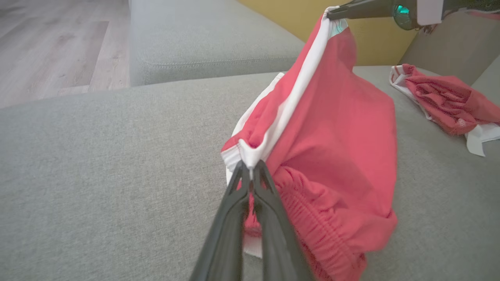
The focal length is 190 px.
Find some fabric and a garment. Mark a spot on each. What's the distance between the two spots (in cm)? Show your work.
Fabric: at (200, 39), depth: about 50.8 cm
Garment: at (455, 106), depth: about 27.3 cm
Offset across the image: about 50.1 cm
Depth offset = 50.8 - 27.3 = 23.5 cm
Distance = sqrt(offset across the image^2 + depth offset^2) = sqrt(50.1^2 + 23.5^2) = 55.3 cm
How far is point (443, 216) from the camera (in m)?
0.183
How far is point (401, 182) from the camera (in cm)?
20.3
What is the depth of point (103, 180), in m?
0.171
